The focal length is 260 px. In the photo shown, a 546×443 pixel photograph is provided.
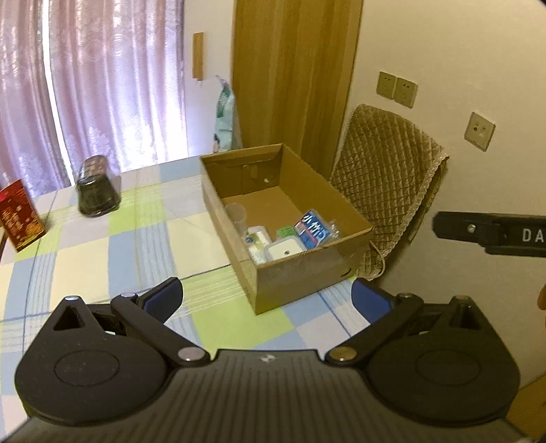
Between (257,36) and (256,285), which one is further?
(257,36)

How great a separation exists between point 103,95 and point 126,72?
18.5cm

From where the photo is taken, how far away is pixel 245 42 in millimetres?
637

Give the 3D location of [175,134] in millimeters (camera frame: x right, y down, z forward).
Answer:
(-625, -557, 1504)

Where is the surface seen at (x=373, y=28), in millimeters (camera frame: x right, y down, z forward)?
(378, -711, 704)

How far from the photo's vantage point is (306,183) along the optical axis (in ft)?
1.875

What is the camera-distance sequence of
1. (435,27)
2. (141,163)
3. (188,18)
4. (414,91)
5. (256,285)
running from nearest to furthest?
(256,285)
(435,27)
(414,91)
(188,18)
(141,163)

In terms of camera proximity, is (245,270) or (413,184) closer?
(245,270)

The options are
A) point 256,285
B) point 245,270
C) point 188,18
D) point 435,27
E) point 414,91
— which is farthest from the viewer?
point 188,18

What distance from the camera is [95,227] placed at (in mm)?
523

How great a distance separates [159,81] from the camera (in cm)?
123.8

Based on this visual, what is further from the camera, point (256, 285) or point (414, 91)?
point (414, 91)

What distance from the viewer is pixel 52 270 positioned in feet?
1.335

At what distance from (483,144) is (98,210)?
105.8 cm

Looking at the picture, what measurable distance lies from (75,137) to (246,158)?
1305mm

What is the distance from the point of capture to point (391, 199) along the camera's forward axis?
81.4 cm

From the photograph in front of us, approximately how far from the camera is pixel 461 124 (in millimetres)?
574

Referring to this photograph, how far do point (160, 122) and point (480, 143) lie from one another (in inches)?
63.05

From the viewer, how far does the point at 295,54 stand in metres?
0.736

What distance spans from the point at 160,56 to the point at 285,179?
115.7cm

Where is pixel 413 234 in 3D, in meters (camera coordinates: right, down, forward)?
(0.515, 0.050, 0.851)

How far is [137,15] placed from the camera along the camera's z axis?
915mm

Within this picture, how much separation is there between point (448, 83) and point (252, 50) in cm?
61.0
